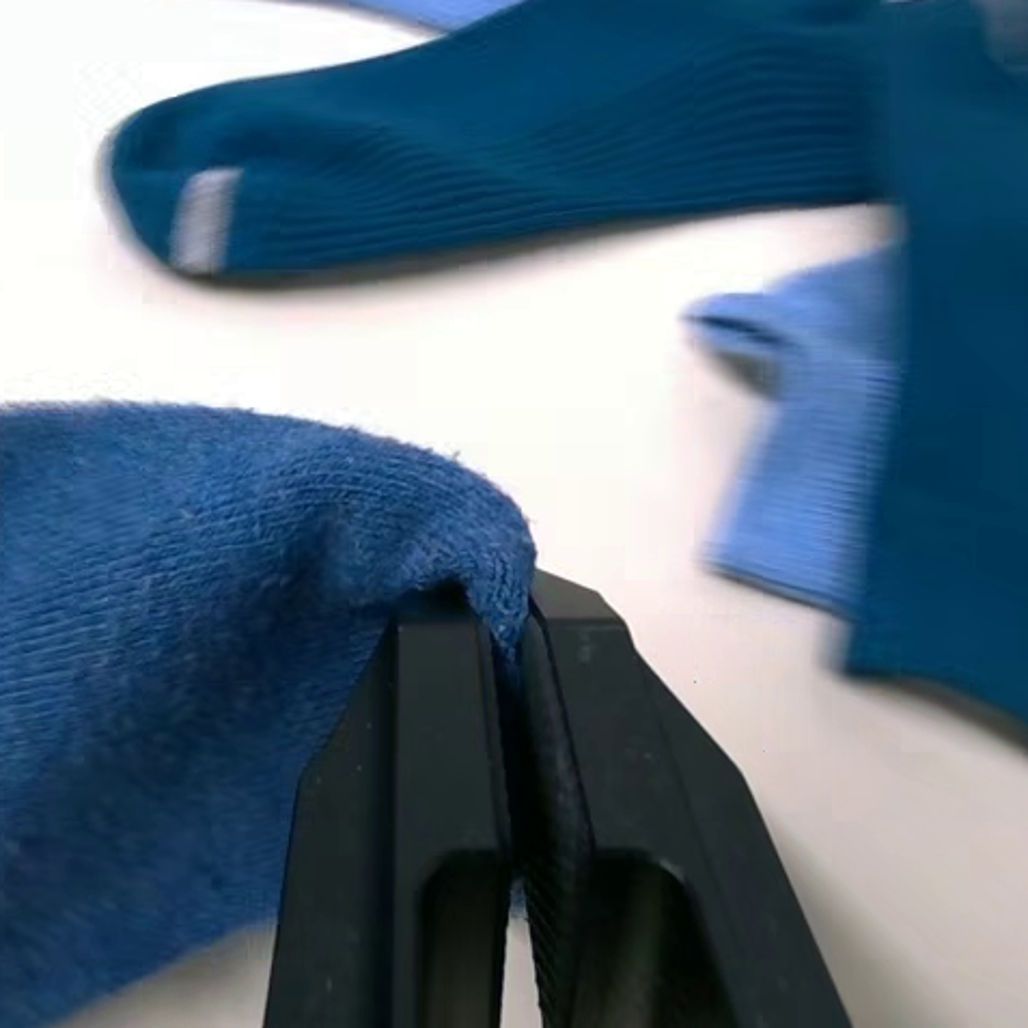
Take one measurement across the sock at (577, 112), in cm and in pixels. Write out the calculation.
True span ~ 17.3 cm
Opposite edges: (111, 172), (870, 75)
Apparent span = sqrt((870 - 111)**2 + (172 - 75)**2) = 765 px
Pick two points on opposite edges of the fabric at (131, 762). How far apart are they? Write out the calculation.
True span ~ 6.4 cm
Opposite edges: (131, 406), (131, 979)
Apparent span = 979 - 406 = 573 px
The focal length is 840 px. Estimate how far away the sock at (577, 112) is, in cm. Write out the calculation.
Depth = focal length * true span / apparent span = 840 * 17.3 / 765 = 19.0 cm
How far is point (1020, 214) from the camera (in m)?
0.157
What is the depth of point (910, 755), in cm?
12.1
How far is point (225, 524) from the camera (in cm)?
8.1
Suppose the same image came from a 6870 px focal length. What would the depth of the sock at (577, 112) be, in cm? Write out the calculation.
Depth = focal length * true span / apparent span = 6870 * 17.3 / 765 = 155.4 cm
